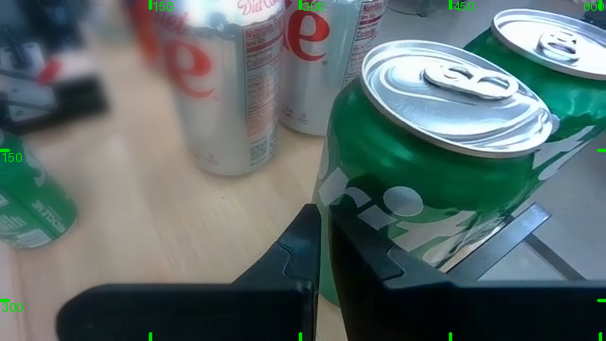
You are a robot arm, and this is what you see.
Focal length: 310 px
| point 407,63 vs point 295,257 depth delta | 1.2 inches |
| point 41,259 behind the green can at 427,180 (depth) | 8.7 inches |
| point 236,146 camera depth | 7.5 inches |
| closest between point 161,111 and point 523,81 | point 523,81 |
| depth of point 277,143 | 9.4 inches |
